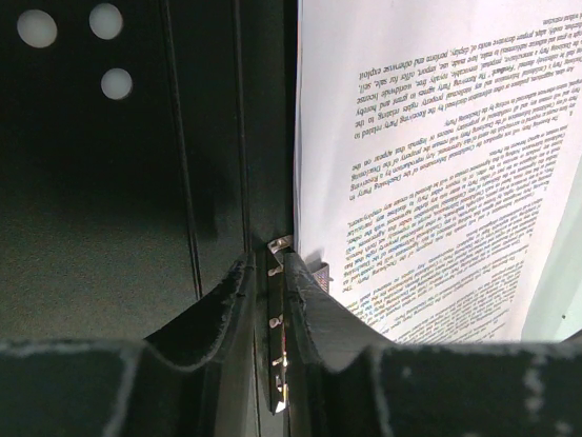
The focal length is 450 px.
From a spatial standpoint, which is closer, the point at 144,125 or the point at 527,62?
the point at 144,125

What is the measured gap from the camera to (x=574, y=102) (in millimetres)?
252

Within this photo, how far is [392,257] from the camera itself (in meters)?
0.216

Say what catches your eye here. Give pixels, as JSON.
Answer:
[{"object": "metal clip", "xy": [278, 349]}]

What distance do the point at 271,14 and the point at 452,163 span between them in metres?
0.121

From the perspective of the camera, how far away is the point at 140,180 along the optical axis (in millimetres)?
124

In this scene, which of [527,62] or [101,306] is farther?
[527,62]

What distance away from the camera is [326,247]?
184 mm

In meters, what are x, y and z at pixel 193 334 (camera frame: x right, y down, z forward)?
(-0.018, 0.021, 0.083)

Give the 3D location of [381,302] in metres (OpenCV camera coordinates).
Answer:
(0.045, 0.042, 0.228)

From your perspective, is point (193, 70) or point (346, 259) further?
point (346, 259)

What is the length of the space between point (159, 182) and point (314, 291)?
5.4cm

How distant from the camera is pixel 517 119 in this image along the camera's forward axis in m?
0.226

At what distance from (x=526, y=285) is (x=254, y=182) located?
27.0cm

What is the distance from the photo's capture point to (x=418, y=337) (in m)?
0.269

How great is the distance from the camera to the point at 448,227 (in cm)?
23.5

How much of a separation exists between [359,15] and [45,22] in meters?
0.091

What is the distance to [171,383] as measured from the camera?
0.139ft
